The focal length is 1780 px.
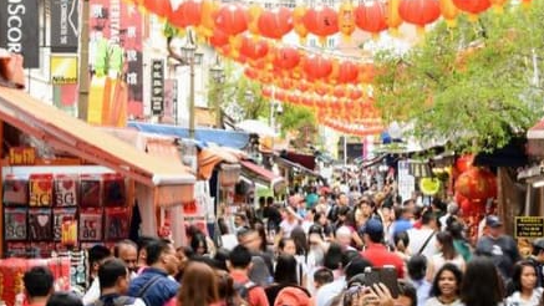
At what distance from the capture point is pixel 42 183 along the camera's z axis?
21.1 m

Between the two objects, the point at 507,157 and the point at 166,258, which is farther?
the point at 507,157

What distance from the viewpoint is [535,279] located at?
45.7 feet

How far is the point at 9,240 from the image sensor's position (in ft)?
69.6

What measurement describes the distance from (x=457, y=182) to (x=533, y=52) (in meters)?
4.15

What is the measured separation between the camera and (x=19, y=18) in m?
29.6

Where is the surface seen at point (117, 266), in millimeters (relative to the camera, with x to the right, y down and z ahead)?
(-1041, 769, 12103)

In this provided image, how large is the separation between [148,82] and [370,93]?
7540mm

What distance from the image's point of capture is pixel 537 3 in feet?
127

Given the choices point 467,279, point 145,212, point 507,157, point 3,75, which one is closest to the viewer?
point 467,279

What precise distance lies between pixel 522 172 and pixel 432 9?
935 cm

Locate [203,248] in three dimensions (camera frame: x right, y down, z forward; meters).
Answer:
(-0.89, 1.24, 23.22)

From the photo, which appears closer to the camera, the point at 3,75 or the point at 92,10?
the point at 3,75

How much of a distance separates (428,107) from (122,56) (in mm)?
7326

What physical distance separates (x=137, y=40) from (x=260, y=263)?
31963mm

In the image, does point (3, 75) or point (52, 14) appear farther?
point (52, 14)

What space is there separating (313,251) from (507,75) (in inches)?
682

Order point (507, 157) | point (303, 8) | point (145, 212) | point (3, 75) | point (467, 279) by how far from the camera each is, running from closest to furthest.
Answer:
point (467, 279), point (3, 75), point (145, 212), point (303, 8), point (507, 157)

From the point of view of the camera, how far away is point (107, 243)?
21764 millimetres

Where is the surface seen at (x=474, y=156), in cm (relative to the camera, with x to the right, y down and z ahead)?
(410, 6, 3591)

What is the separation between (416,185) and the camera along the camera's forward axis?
65.8m

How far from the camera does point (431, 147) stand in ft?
146

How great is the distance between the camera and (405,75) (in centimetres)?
4537
